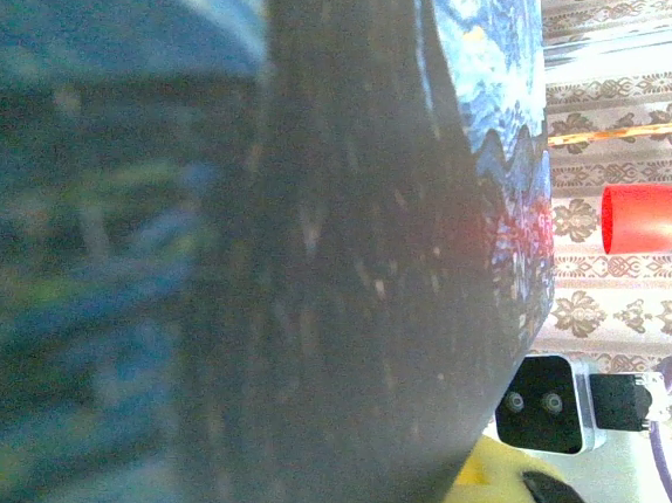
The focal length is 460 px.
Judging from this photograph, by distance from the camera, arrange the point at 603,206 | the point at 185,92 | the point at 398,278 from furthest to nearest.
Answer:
the point at 603,206 > the point at 398,278 > the point at 185,92

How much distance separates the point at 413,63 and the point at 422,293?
0.03 meters

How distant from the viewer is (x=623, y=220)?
1.669ft

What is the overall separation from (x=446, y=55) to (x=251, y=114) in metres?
0.04

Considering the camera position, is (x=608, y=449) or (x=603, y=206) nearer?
(x=608, y=449)

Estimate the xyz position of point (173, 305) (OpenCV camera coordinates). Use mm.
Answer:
(-13, 4, 38)

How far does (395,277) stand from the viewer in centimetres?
6.0

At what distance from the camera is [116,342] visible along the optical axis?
35mm

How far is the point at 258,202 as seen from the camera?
4.3cm

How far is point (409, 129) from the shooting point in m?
0.06

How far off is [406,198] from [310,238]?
0.81 inches

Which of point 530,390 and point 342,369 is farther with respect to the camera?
point 530,390

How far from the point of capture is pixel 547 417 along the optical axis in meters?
0.19

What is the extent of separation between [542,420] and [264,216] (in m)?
0.20

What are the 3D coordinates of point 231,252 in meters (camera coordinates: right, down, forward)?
(-0.009, 0.000, 0.041)

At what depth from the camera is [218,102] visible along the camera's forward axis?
0.132 ft

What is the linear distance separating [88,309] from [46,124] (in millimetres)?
13

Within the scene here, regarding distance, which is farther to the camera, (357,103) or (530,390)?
(530,390)

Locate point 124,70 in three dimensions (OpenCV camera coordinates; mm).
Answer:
(-16, -14, 35)

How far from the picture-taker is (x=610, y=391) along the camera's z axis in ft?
0.62

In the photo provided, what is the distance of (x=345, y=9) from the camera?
2.09 inches

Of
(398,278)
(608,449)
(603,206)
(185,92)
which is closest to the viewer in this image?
(185,92)
